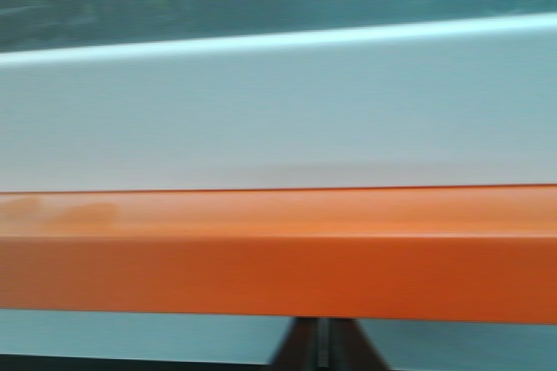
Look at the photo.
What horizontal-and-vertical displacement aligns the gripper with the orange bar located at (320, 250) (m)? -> 0.000 metres left and 0.027 metres up should do it.
